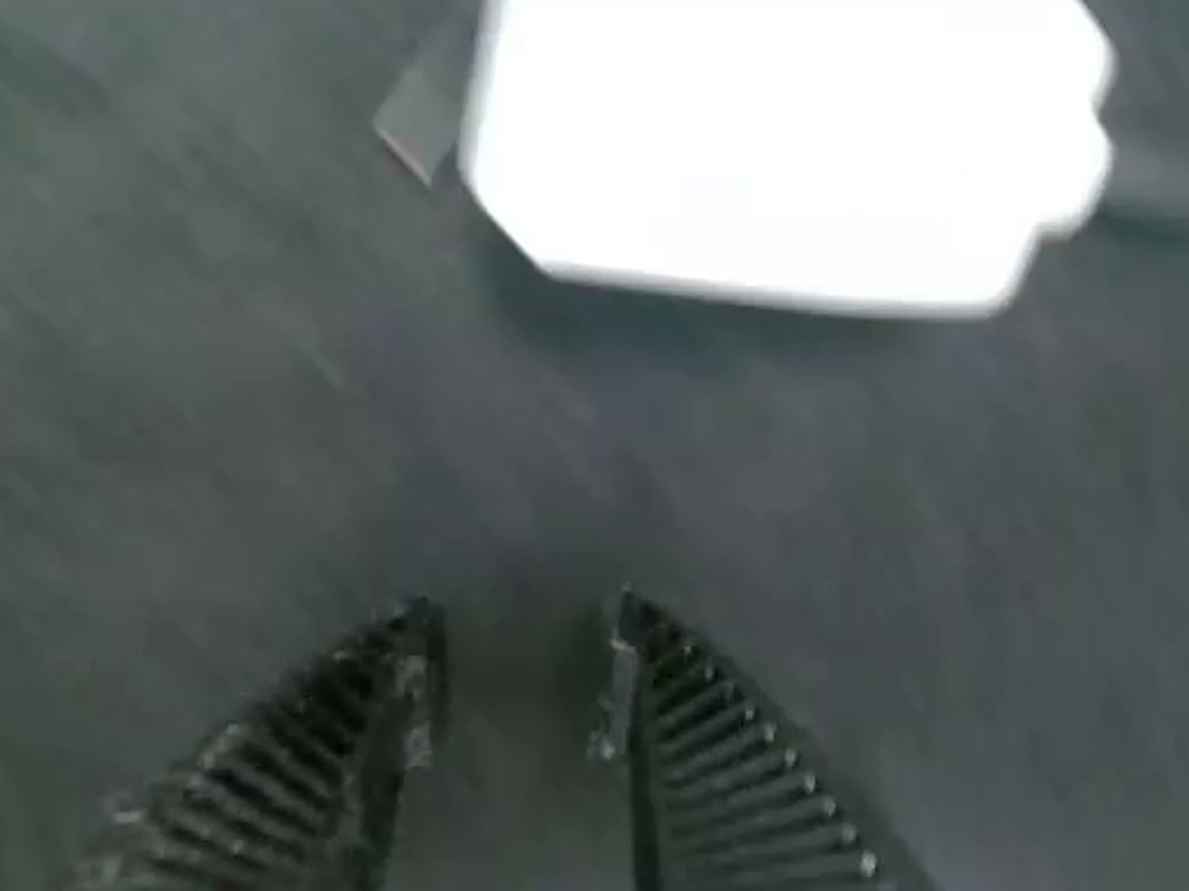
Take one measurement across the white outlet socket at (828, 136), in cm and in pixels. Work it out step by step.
Physical span ≈ 6.7 cm
Endpoints: (460, 136), (1109, 136)
Apparent span = 1109 − 460 = 649 px
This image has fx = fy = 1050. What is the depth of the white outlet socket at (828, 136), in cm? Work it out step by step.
Depth = focal length × physical span ÷ apparent span = 1050 × 6.7 ÷ 649 = 10.8 cm
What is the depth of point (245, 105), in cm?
11.0
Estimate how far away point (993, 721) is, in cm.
14.1
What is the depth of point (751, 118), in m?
0.107
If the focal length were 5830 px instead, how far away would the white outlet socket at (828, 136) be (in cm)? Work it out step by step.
Depth = focal length × physical span ÷ apparent span = 5830 × 6.7 ÷ 649 = 60.2 cm
